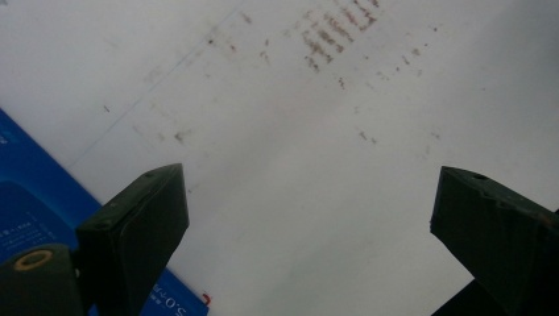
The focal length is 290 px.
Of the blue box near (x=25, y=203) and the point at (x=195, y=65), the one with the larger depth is the point at (x=195, y=65).
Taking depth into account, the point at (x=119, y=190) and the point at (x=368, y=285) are 0.220 m apart.
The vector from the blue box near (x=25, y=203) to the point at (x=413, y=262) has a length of 0.284 m.
